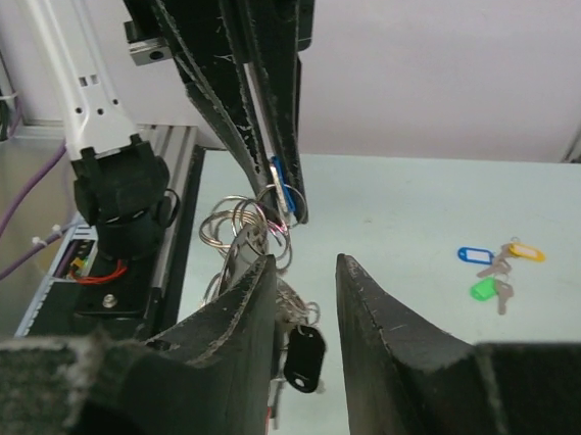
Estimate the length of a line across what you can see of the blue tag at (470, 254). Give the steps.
Physical size: about 4.8 cm
Edge pixels: (457, 253), (493, 257)
Apparent size = sqrt((493 - 457)^2 + (257 - 253)^2) = 36 px
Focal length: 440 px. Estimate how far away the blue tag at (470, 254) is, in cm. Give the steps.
Distance from the camera = focal length * physical size / apparent size = 440 * 4.8 / 36 = 58.7 cm
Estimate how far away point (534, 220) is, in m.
0.66
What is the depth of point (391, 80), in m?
0.75
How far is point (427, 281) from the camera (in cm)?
54.2
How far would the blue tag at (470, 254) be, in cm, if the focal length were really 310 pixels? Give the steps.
Distance from the camera = focal length * physical size / apparent size = 310 * 4.8 / 36 = 41.3 cm
